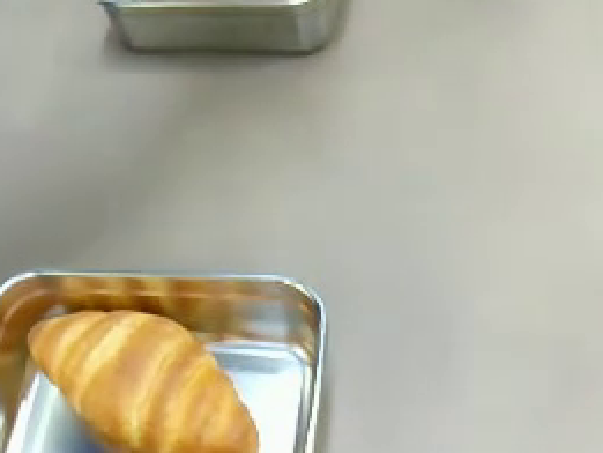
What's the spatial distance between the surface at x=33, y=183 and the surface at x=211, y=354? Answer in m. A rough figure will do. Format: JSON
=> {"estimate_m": 0.21}
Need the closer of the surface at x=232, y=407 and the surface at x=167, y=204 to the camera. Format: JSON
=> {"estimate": "surface at x=232, y=407"}
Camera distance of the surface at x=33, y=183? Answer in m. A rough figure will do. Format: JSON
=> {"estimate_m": 0.56}
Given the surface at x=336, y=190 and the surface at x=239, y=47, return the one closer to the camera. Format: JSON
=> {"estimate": "surface at x=336, y=190"}
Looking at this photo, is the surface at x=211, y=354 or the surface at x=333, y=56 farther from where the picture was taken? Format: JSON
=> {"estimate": "surface at x=333, y=56"}
